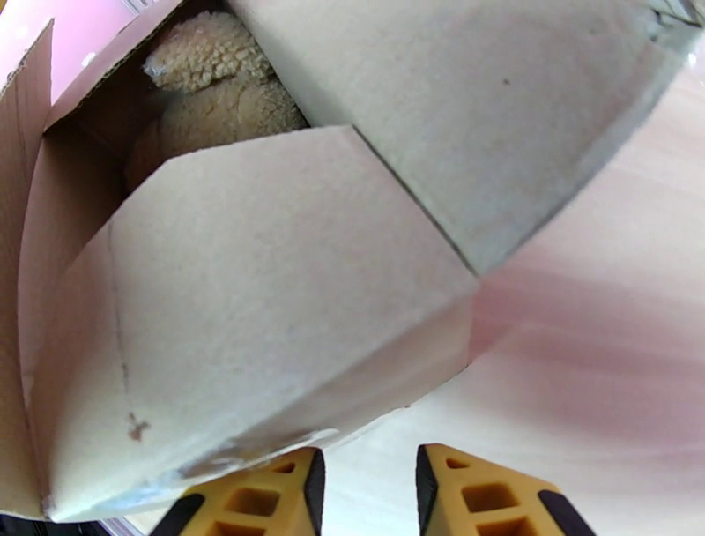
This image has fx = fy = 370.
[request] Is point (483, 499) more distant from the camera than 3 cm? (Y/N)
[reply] Y
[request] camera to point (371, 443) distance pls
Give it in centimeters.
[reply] Depth: 19.9 cm.
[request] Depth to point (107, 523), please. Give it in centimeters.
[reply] Looks like 22.8 cm.
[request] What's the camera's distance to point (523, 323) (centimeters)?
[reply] Roughly 19.5 cm.
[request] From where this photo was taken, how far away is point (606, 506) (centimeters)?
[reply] Roughly 14.6 cm from the viewpoint.
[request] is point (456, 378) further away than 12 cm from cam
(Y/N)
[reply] Y
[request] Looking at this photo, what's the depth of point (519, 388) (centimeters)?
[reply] Maybe 18.6 cm.
